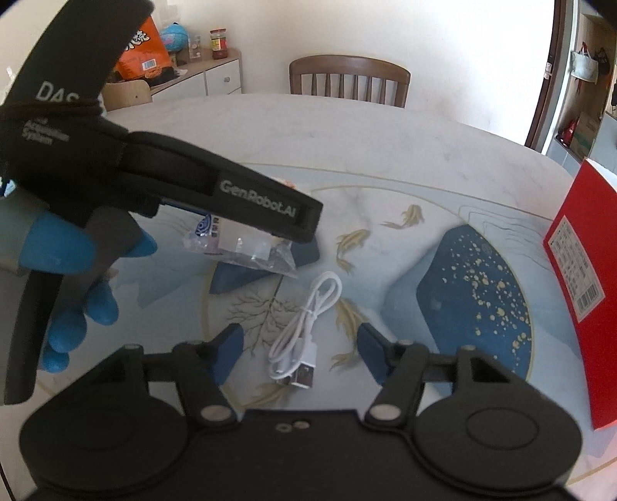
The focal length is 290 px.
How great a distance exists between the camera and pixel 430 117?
453 millimetres

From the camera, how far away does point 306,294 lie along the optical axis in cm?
18.9

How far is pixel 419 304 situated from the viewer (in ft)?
0.599

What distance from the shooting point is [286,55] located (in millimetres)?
941

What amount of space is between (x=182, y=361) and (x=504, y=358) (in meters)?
0.190

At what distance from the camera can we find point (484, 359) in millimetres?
74

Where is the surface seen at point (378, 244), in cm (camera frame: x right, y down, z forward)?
(6.0, -1.5, 22.1)

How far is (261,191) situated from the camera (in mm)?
101

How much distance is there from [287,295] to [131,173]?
129 mm

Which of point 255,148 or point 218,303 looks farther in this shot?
point 255,148

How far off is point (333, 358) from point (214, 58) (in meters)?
1.231

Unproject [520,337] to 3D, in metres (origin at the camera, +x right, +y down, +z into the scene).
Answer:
(0.160, 0.054, 0.160)

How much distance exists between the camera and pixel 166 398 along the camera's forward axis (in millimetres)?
129

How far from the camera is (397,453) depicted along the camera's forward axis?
43 mm

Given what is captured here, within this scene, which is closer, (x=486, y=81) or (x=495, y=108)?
(x=486, y=81)

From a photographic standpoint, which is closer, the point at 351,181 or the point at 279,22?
the point at 351,181

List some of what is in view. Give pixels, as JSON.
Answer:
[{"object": "coiled white USB cable", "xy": [305, 328]}]

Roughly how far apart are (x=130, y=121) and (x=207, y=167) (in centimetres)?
57.5
